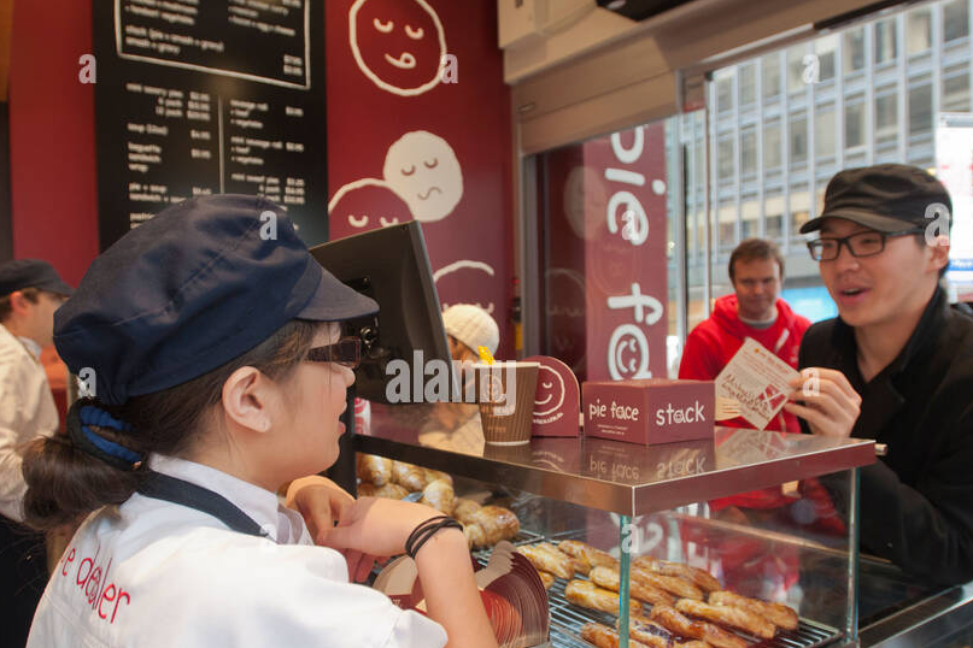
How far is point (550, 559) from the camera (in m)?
1.491
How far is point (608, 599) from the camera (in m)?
1.352
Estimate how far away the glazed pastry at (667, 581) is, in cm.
138.1
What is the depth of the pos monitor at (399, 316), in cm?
128.0
